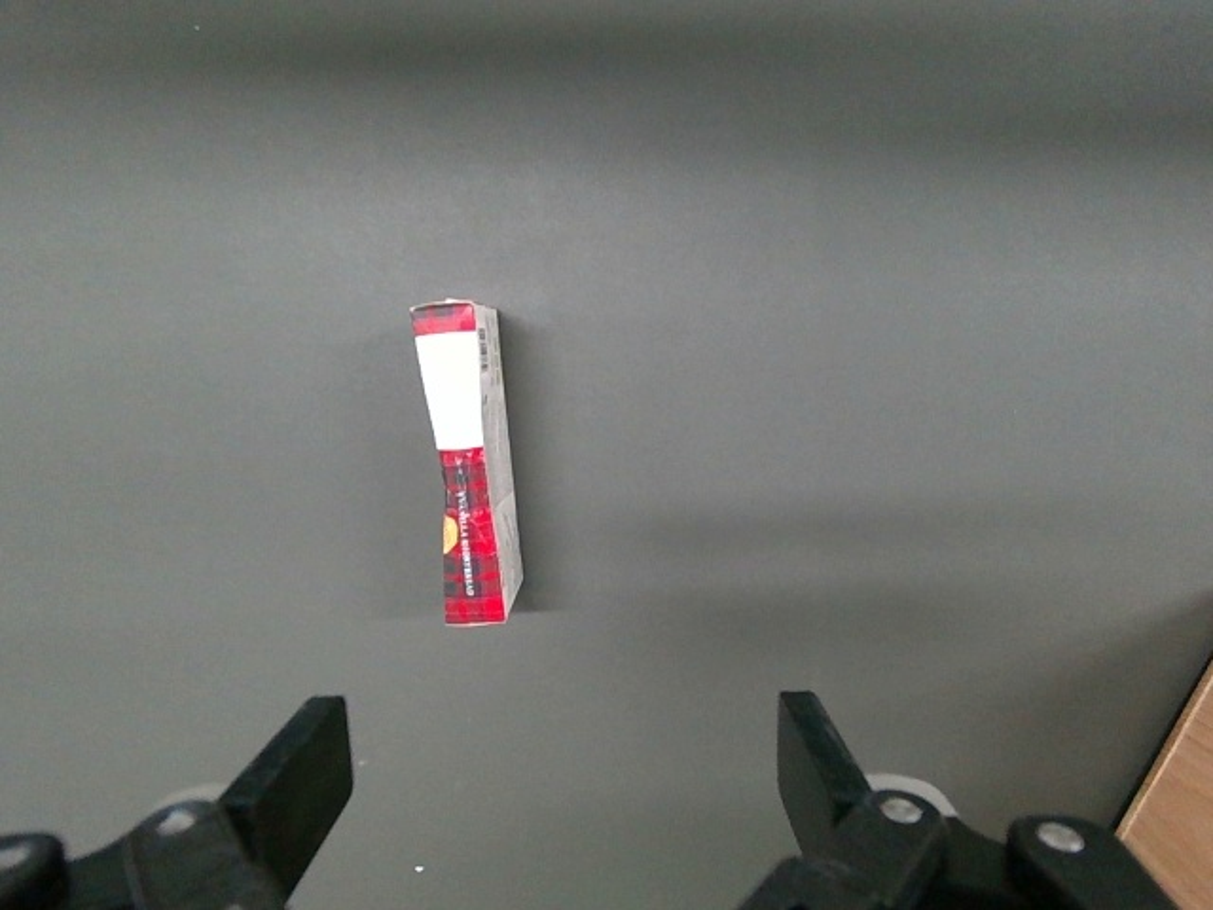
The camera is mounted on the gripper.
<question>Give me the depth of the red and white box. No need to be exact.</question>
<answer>0.44 m</answer>
